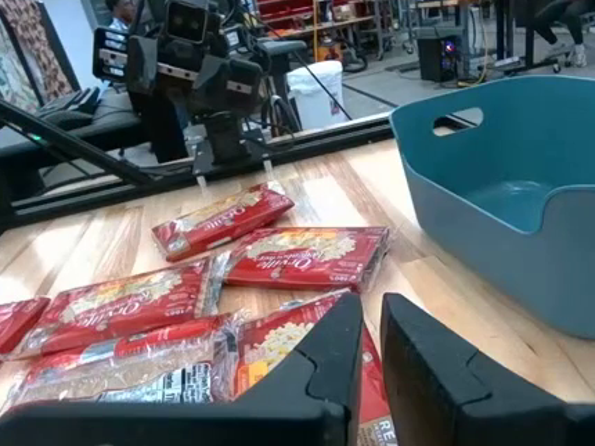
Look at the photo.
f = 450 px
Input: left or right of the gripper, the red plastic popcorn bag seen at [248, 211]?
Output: left
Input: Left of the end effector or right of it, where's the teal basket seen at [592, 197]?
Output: right
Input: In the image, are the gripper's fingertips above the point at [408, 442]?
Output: yes
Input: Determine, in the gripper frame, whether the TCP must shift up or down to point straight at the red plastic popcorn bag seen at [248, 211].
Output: down
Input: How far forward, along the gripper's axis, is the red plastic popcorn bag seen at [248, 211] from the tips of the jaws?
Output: 422 mm
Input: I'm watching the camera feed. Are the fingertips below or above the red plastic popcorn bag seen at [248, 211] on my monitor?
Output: below
